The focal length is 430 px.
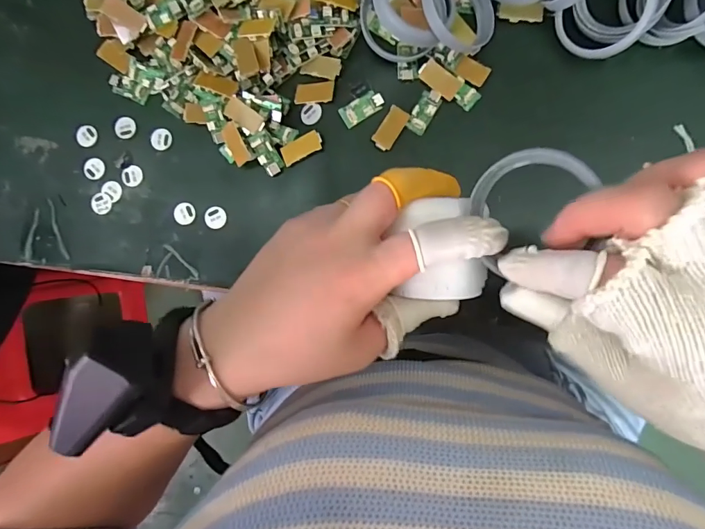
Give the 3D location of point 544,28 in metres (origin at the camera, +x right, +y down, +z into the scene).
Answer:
(0.137, -0.169, 0.306)

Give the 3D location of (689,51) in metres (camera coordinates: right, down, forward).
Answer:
(0.235, -0.149, 0.297)

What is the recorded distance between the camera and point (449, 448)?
0.659 ft

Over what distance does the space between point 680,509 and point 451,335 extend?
22.0 cm

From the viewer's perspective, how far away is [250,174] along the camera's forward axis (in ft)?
1.09

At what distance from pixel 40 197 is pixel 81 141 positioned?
0.06m

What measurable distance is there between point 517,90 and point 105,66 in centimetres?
32.5

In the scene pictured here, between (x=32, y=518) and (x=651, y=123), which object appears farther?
(x=651, y=123)

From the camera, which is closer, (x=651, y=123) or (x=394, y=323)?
(x=394, y=323)

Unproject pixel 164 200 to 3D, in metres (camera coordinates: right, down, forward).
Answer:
(-0.148, -0.051, 0.343)

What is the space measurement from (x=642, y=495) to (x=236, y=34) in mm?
372

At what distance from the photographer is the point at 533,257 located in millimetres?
182

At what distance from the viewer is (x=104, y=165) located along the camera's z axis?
0.36 metres

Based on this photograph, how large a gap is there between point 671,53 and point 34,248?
0.51 m

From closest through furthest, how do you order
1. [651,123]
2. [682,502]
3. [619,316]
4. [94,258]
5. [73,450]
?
[619,316]
[682,502]
[73,450]
[651,123]
[94,258]

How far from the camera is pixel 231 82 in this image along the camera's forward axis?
331mm

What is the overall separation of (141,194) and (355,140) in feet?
0.57

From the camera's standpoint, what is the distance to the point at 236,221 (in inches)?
13.30

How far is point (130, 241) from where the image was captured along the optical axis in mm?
345

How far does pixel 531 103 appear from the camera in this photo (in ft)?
1.01

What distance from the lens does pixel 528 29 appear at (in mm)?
309

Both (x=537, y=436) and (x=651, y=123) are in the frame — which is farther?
(x=651, y=123)

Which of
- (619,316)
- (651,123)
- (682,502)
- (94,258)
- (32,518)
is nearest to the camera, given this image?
(619,316)
